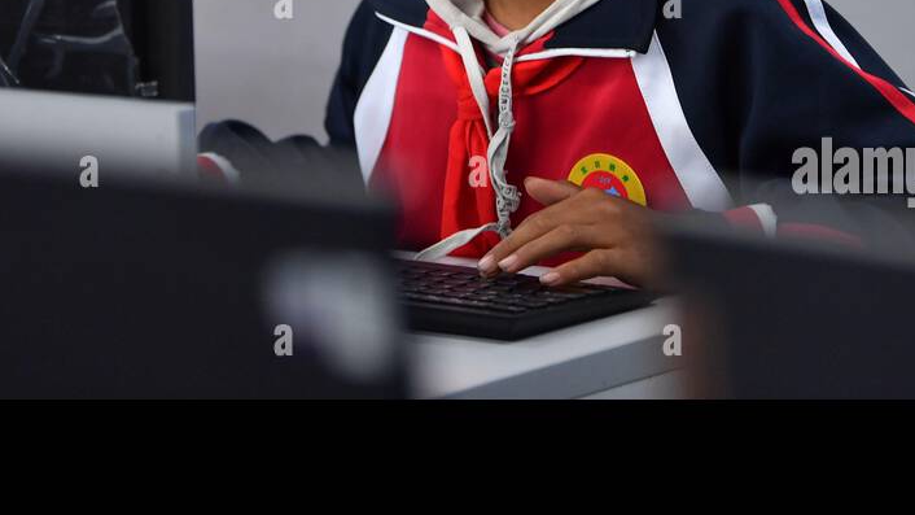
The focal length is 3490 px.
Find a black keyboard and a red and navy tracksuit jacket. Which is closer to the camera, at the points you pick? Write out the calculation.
Black keyboard: at (502, 301), depth ≈ 224.0 cm
Red and navy tracksuit jacket: at (646, 103), depth ≈ 250.6 cm
Compare the depths: 224.0 < 250.6
Closer: black keyboard
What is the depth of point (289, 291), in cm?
157.4
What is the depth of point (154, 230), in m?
1.597
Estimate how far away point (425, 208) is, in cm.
258.6
